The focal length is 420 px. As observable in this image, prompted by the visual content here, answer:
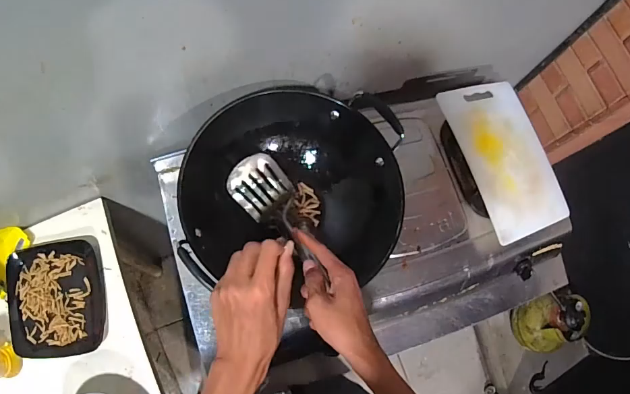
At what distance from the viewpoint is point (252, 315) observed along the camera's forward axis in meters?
0.38

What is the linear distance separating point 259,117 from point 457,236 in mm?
398

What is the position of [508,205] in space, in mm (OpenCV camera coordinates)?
(344, 5, 683)

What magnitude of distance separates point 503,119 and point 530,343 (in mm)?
1016

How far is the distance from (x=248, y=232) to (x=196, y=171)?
4.64 inches

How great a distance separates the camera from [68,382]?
0.65 metres

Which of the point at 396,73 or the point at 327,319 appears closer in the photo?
the point at 327,319

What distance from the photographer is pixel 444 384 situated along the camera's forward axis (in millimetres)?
1457

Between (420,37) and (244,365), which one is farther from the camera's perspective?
(420,37)

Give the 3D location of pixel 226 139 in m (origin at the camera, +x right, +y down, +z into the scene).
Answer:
(-0.124, -0.083, 0.573)

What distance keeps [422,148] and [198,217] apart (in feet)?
1.38

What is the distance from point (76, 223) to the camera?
29.16 inches

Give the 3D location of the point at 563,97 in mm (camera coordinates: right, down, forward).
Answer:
(645, -281, 925)

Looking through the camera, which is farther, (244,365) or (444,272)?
(444,272)

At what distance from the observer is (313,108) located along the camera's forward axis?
619 mm

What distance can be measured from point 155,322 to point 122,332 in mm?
761

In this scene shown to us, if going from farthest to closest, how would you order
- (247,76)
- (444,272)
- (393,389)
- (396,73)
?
1. (396,73)
2. (444,272)
3. (247,76)
4. (393,389)

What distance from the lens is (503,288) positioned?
0.78m

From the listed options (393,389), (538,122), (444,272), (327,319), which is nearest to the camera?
(393,389)

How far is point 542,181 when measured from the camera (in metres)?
0.70

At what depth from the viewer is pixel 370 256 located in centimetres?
56.4

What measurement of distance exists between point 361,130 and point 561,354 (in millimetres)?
1501

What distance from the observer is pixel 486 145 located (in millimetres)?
705
